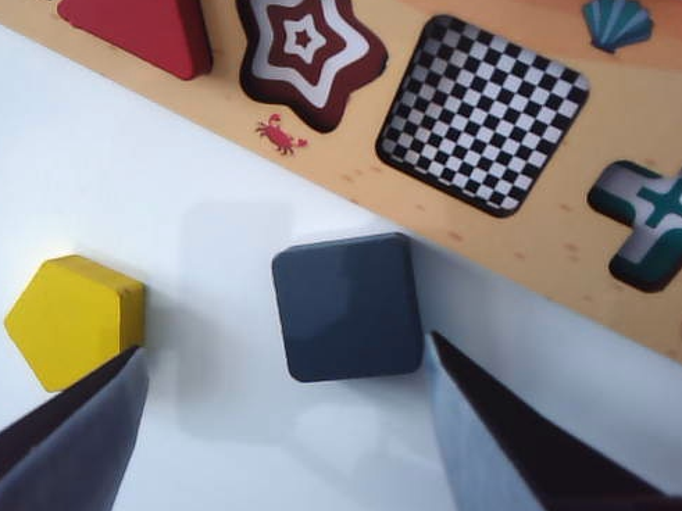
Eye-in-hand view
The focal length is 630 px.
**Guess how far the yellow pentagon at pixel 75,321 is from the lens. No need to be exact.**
6 in.

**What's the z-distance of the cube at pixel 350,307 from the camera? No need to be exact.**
6 in.

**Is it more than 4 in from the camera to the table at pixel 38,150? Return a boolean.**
True

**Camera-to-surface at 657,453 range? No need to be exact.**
6 in.

